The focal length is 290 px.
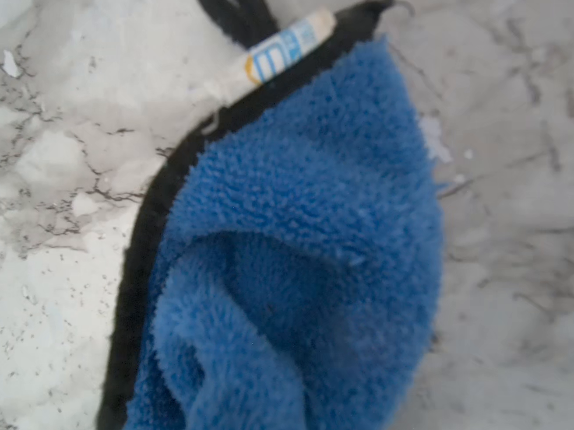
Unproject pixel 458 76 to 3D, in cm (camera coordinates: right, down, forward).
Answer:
(4.4, -3.4, 8.2)

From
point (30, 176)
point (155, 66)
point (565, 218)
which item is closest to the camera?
point (565, 218)

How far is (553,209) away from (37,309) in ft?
0.669

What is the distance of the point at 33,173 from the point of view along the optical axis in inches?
5.06

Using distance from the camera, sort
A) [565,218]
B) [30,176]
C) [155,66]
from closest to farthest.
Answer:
[565,218], [155,66], [30,176]

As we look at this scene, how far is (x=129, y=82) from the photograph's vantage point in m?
0.110

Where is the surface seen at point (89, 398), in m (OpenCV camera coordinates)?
(-0.094, 0.081, 0.130)

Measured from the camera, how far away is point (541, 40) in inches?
3.05

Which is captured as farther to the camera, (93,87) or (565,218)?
(93,87)

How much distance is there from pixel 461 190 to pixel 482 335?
3.8cm

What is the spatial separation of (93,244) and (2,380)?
0.107m

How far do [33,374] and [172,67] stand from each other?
0.160 meters

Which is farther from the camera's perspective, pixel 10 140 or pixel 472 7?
pixel 10 140

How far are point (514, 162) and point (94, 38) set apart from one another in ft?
0.489

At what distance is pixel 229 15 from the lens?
95 millimetres

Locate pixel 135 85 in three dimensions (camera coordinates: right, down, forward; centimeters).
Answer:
(-5.9, -4.6, 11.0)

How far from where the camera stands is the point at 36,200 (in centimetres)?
12.9

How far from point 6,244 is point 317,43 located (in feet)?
0.564

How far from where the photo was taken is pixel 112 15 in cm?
11.0

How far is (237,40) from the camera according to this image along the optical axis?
0.316 ft

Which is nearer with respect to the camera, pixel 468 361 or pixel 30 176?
pixel 468 361

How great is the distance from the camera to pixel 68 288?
0.420ft

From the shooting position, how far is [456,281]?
0.282 ft
